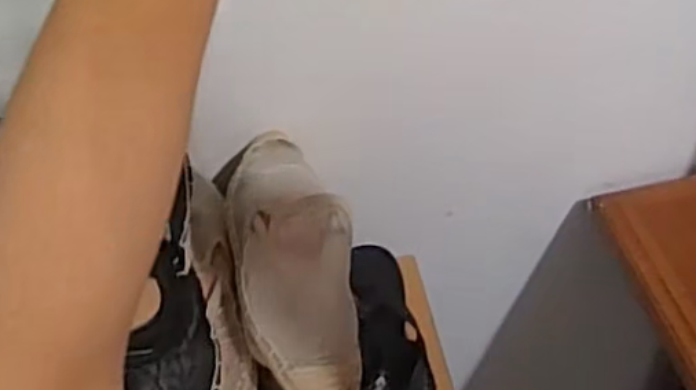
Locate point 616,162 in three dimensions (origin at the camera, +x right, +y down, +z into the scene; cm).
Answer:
(31.6, -3.8, 95.7)

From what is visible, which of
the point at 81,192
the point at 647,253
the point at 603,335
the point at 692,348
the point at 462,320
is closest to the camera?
the point at 81,192

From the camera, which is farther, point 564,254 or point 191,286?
point 564,254

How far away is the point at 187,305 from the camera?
0.617m

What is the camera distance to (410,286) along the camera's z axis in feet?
2.924

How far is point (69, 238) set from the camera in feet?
0.920

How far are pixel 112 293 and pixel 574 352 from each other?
50.47 inches

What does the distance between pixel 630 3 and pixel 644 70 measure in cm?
9.5

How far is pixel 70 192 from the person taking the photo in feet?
0.901

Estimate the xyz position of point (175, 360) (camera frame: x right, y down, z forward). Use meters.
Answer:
(-0.124, 0.119, 0.593)

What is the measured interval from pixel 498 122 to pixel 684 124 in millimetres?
211

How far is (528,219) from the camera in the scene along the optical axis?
999 mm

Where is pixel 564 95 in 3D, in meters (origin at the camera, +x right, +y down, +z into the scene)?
(0.239, -0.110, 0.895)

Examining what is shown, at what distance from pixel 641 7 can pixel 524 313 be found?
0.777 metres

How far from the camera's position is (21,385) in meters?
0.280

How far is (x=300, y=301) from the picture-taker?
24.99 inches

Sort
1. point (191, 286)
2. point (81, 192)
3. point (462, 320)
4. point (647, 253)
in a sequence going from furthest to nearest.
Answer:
point (462, 320)
point (647, 253)
point (191, 286)
point (81, 192)

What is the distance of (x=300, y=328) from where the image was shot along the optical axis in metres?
0.623

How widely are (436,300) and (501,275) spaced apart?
0.089m

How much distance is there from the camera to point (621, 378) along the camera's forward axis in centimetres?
142.5

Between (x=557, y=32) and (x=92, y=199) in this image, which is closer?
(x=92, y=199)

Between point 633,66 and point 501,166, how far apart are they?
184 millimetres

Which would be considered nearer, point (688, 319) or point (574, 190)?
point (688, 319)
